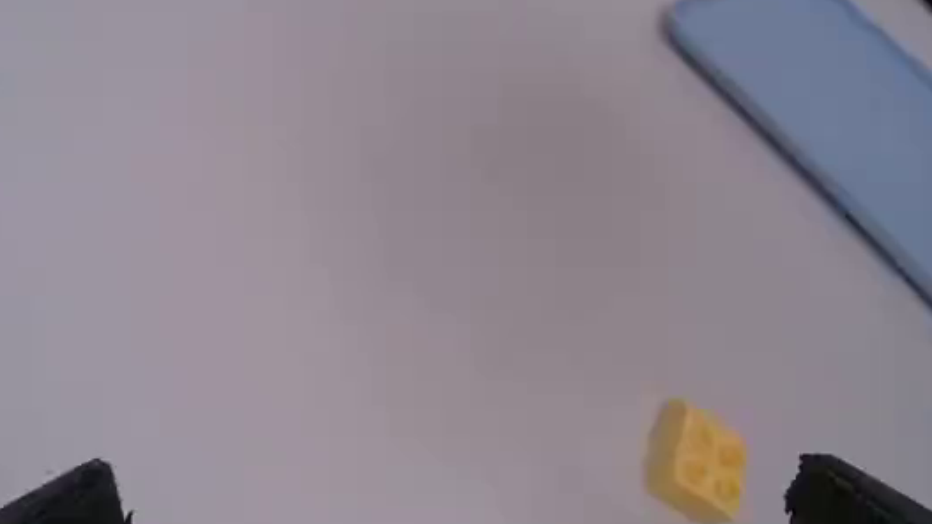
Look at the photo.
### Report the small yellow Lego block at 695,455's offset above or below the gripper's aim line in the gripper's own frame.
down by 13.7 cm

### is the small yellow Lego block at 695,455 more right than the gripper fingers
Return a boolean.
true

